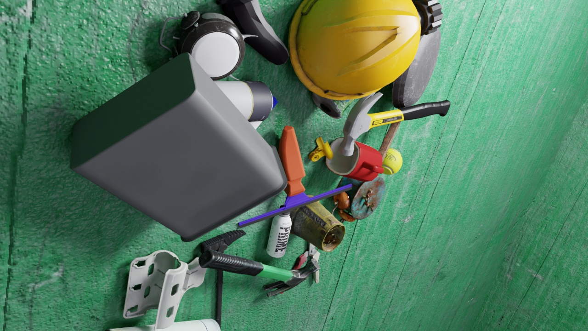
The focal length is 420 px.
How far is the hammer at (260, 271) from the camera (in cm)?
86.1
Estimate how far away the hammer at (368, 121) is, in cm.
88.3
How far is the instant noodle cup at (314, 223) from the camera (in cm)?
91.0
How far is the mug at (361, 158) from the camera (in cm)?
90.8
